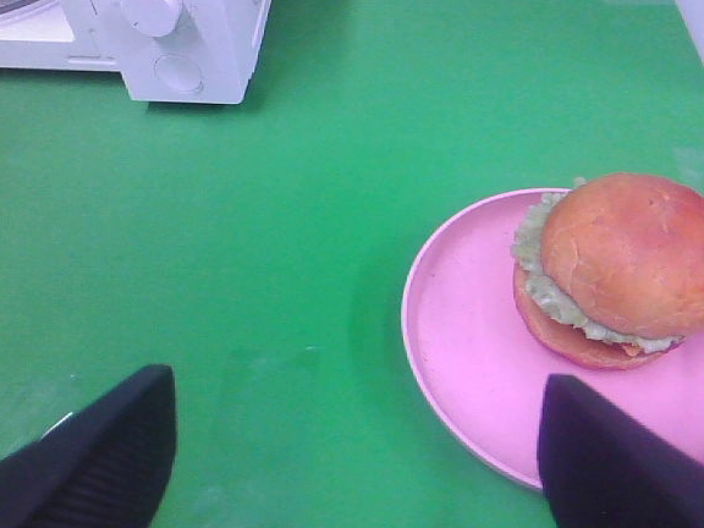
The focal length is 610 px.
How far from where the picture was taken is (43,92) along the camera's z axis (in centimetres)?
52.2

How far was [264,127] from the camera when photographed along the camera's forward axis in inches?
19.34

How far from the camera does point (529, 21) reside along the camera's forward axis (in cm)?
55.9

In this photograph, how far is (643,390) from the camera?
14.11 inches

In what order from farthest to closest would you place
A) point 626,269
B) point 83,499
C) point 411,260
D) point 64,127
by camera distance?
point 64,127 > point 411,260 > point 626,269 > point 83,499

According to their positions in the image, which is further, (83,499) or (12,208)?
(12,208)

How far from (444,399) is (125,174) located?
0.954 ft

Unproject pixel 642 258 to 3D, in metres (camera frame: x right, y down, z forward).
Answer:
(0.144, -0.003, 0.303)

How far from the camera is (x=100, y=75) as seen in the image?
20.86 inches

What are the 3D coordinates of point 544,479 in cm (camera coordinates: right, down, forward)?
(3.8, 4.2, 12.0)

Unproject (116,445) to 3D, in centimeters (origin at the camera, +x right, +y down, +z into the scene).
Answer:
(-3.3, 2.5, 8.7)

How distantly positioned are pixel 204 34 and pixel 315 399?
267 millimetres

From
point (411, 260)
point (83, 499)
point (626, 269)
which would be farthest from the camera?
point (411, 260)

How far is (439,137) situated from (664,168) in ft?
0.553

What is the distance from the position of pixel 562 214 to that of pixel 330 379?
165 mm

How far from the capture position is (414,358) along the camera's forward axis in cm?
35.1

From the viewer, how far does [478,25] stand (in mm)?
559

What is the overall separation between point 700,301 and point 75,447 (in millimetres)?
307

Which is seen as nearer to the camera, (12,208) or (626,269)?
(626,269)

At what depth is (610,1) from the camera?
1.879 ft

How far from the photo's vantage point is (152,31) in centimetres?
41.4

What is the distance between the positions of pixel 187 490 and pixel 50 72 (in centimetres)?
38.7
